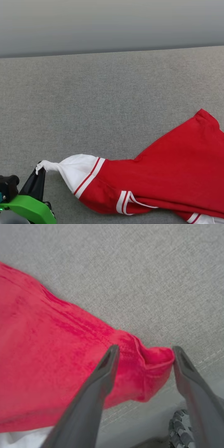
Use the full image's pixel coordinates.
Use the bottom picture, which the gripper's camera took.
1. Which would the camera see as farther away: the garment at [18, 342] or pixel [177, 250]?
The garment at [18, 342].
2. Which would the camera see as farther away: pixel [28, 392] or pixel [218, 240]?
Pixel [28, 392].
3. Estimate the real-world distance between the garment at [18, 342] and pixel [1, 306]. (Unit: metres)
0.048 metres.
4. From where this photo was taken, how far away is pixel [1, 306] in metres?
0.200 metres.
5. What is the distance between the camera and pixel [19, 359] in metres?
0.193 metres.
